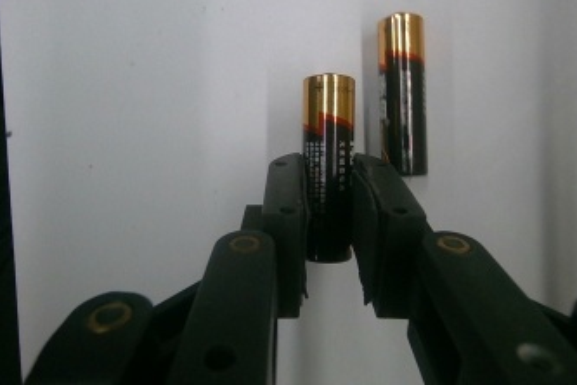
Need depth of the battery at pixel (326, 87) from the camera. 97 millimetres.
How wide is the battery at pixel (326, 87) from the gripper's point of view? 11 millimetres.
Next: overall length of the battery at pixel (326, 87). 49 millimetres.
